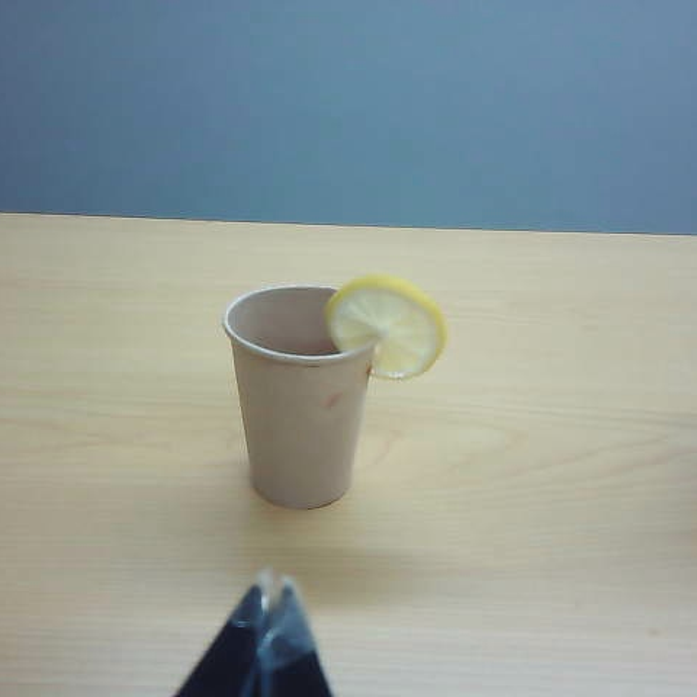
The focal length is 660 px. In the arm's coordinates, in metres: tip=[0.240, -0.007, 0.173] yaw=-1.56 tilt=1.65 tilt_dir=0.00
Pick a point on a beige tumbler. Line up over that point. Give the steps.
Beige tumbler: at (298, 395)
Spot straight below the gripper: below the image
Offset right in the image ~ -0.006 m
Offset up in the image ~ 0.181 m
Image right, in the arm's axes = (cos(yaw), sin(yaw)) = (cos(-1.56), sin(-1.56)) = (0.011, -1.000)
Image up, in the arm's axes = (-sin(yaw), cos(yaw)) = (1.000, 0.011)
Move = offset right * image right + offset up * image up = -0.006 * (0.011, -1.000) + 0.181 * (1.000, 0.011) = (0.181, 0.008) m
New position = tip + move = (0.240, -0.007) + (0.181, 0.008) = (0.421, 0.001) m
Length of the move = sqrt(0.181**2 + 0.008**2) = 0.181 m
Lined up already (within 0.02 m)? 0.181 >= 0.02, so no
